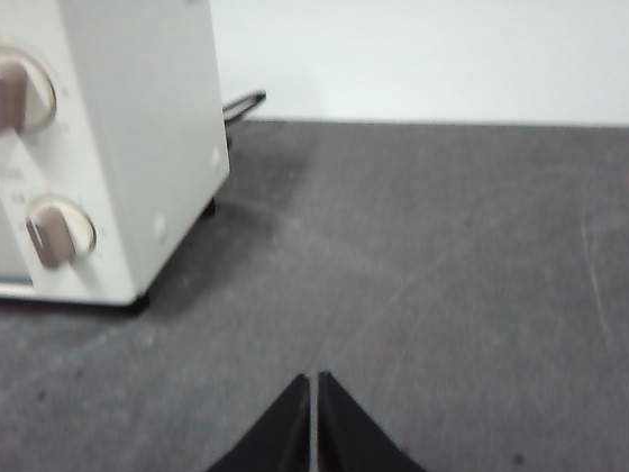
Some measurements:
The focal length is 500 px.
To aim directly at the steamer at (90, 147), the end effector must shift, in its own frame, up.
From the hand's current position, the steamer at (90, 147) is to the left.
